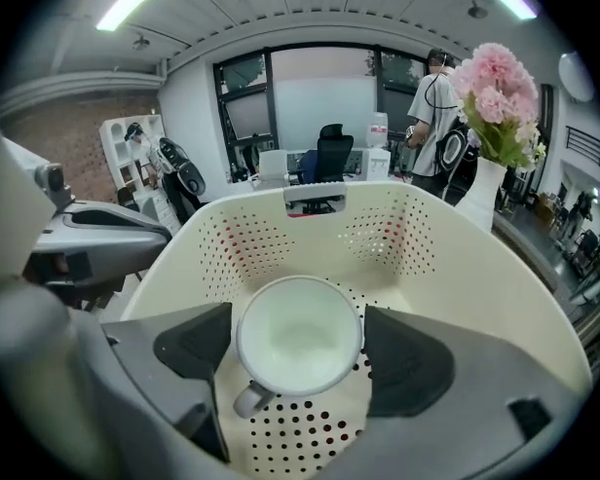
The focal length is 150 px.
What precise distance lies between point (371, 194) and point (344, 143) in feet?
5.026

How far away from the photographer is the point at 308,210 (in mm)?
1997

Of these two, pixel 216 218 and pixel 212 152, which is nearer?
pixel 216 218

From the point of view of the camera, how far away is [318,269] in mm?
217

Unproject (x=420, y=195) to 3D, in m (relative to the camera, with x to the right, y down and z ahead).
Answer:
(0.141, -0.051, 0.140)

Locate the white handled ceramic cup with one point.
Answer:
(300,336)

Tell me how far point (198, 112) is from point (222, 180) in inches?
49.39

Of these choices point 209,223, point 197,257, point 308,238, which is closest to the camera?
point 197,257

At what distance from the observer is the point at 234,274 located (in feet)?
0.594

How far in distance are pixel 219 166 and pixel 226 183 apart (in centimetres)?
31.5

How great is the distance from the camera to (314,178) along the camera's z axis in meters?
1.804

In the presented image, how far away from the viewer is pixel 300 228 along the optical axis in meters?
0.177

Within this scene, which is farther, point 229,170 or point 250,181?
point 229,170

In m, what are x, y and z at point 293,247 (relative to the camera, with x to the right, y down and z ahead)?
(-0.008, 0.010, 0.191)

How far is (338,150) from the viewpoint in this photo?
138.9cm

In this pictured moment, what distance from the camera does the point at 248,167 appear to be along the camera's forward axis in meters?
2.522

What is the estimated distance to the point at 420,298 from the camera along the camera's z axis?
5.94 inches

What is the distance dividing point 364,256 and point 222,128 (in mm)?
3025
